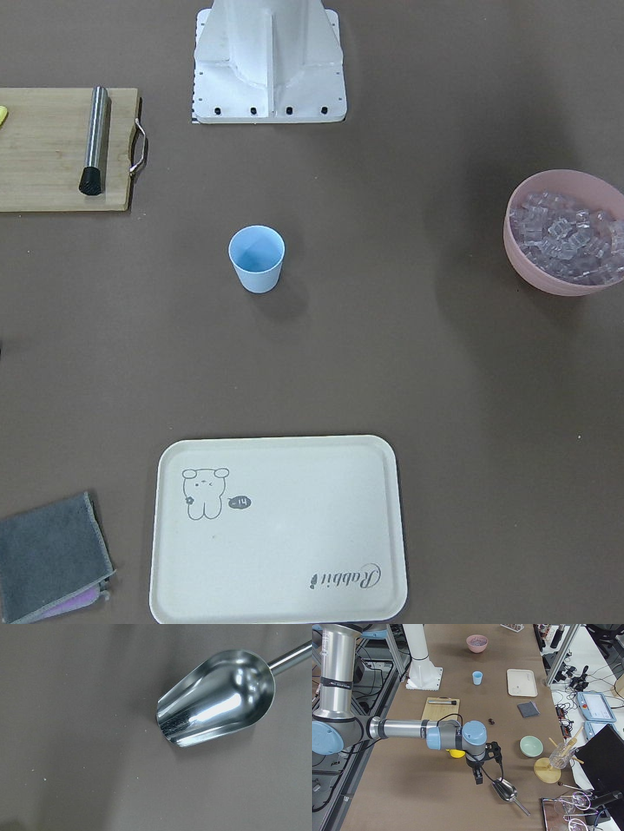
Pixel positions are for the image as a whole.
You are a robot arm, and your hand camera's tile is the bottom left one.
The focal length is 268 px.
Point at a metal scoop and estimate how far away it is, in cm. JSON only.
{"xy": [220, 698], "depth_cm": 34.4}
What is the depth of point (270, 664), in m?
0.324
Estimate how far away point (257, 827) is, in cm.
36.0
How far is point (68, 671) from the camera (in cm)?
35.1
